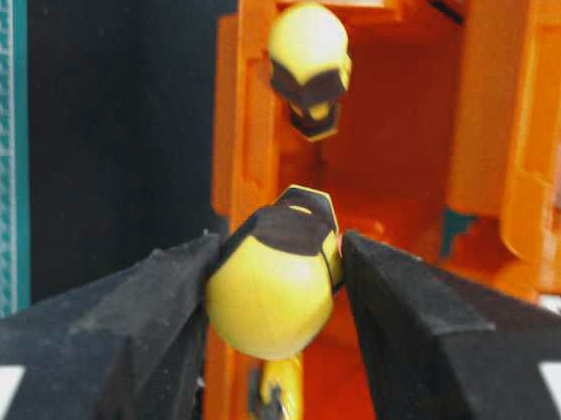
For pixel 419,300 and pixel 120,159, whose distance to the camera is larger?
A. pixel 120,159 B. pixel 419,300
A. pixel 120,159
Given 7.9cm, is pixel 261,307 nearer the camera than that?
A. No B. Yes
A. No
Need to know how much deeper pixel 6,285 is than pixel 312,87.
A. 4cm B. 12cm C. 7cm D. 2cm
B. 12cm
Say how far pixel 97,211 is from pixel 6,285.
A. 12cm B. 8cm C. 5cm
B. 8cm
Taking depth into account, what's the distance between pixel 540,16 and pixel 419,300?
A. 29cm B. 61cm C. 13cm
C. 13cm
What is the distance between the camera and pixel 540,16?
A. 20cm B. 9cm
A. 20cm
